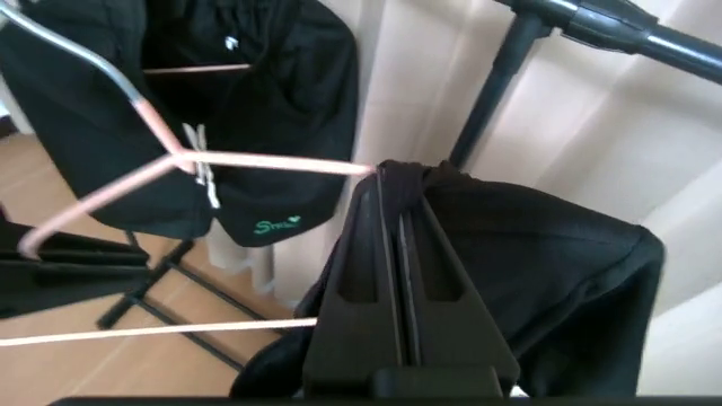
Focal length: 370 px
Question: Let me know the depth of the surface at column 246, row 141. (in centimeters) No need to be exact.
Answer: Roughly 55 cm.

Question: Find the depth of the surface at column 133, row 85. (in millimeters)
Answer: Roughly 423 mm.

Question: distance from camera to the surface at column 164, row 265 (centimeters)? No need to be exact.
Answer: Roughly 128 cm.

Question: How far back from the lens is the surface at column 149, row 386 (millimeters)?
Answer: Roughly 1037 mm.

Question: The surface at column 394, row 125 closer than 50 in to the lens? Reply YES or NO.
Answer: YES.

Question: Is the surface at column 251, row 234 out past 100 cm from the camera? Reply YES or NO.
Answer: NO.

